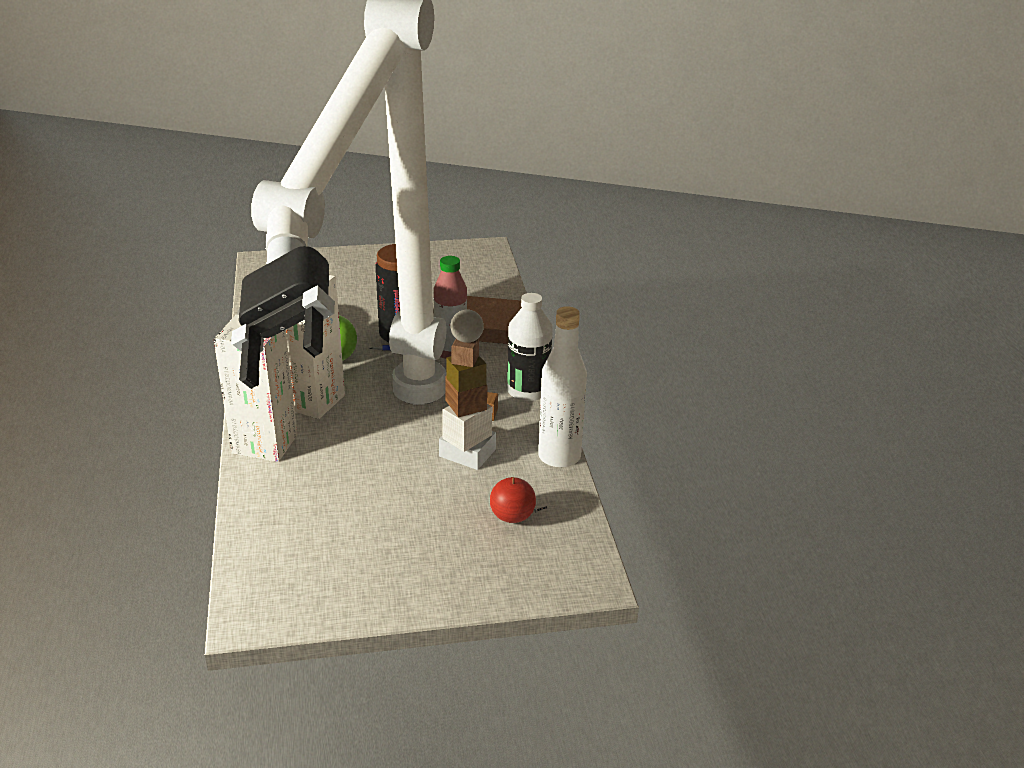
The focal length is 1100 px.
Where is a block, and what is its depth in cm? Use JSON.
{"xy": [466, 428], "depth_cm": 146.7}
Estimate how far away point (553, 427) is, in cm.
147.8
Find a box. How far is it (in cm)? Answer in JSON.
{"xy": [261, 406], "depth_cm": 146.0}
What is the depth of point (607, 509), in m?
2.452
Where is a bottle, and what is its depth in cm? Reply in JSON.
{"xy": [563, 395], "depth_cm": 144.5}
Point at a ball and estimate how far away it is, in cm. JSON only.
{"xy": [467, 326], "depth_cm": 139.5}
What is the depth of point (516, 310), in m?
1.807
